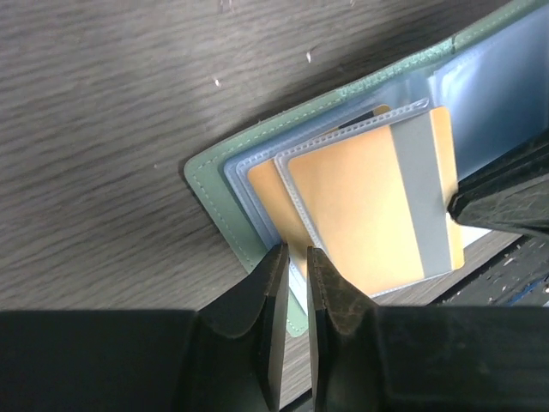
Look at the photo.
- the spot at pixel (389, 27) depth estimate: 14.0 cm
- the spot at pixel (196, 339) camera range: 3.9 cm
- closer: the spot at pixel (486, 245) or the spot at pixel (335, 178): The spot at pixel (335, 178)
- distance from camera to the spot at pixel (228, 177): 12.6 cm
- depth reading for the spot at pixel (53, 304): 12.2 cm
